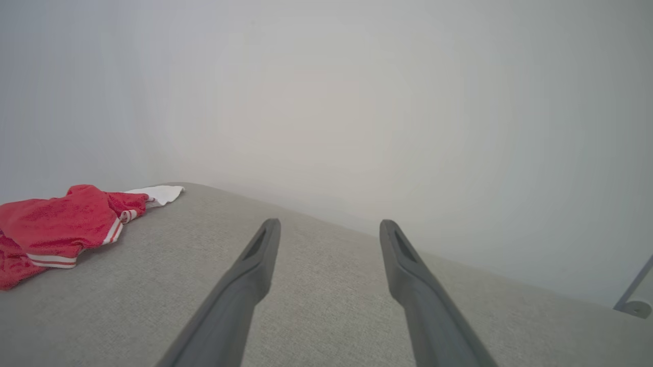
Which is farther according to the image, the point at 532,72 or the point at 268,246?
the point at 532,72

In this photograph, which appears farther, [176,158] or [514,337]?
[176,158]

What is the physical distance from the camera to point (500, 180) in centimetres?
41.9

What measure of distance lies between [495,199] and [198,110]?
0.735m

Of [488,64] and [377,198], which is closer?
[488,64]

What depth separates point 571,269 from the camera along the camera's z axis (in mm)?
409

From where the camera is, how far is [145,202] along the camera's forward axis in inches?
17.15

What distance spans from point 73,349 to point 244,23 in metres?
0.592

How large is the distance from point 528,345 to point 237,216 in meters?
0.423

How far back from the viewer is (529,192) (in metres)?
0.405

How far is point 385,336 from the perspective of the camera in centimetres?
24.3

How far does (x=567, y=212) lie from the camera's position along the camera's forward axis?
39.0cm

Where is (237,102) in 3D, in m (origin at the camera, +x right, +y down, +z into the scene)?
(-0.215, -0.197, 0.615)

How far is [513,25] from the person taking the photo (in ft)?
1.143

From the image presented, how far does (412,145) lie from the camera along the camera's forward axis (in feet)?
1.520

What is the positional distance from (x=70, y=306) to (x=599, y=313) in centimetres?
61.1

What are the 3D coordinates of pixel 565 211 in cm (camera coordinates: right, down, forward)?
(38.9, 4.6, 39.0)

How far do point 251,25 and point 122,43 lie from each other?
20.15 inches

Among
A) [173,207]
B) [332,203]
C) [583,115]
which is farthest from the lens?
[332,203]

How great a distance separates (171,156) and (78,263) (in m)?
0.576

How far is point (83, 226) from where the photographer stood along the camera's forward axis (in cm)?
34.0

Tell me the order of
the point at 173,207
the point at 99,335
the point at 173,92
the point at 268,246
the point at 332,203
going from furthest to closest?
1. the point at 173,92
2. the point at 332,203
3. the point at 173,207
4. the point at 99,335
5. the point at 268,246

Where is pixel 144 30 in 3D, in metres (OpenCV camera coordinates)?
(-0.513, -0.432, 0.689)
